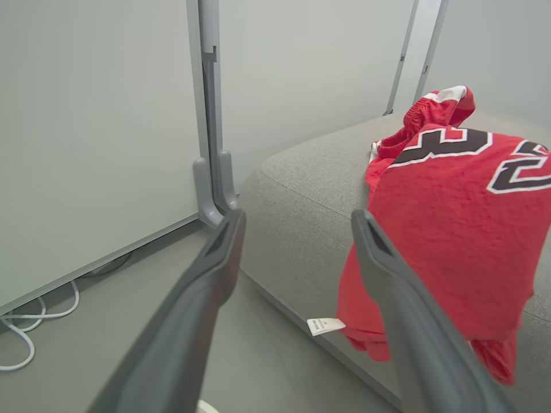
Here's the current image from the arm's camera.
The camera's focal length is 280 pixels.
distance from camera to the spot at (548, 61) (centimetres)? about 85.6 centimetres
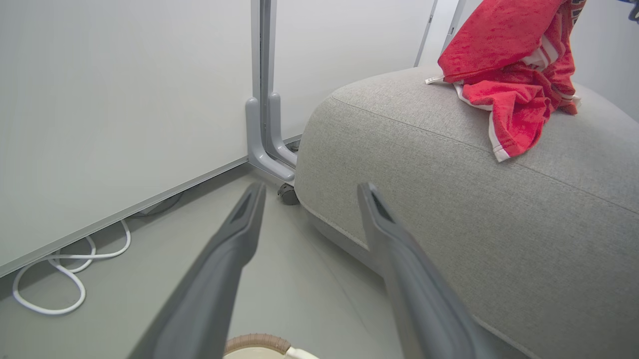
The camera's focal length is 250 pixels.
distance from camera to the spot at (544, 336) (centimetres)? about 27.4 centimetres
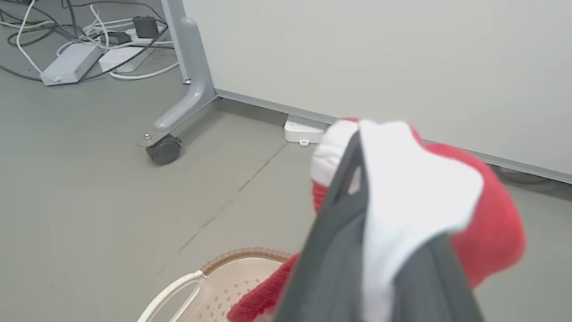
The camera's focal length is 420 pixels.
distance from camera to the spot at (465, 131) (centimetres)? about 69.1 centimetres
